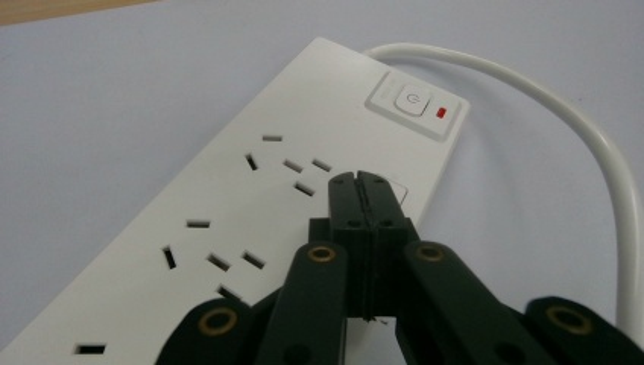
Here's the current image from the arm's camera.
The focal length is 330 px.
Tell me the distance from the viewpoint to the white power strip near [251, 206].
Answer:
I'd say 117 mm.
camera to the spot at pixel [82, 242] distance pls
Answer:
The camera is 130 mm from the spot at pixel [82, 242].
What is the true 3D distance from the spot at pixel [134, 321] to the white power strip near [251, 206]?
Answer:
I'd say 49 mm.
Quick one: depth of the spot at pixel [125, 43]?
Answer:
It's about 193 mm away.
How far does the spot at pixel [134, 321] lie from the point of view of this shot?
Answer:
I'd say 95 mm.
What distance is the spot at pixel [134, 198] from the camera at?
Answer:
I'd estimate 142 mm.
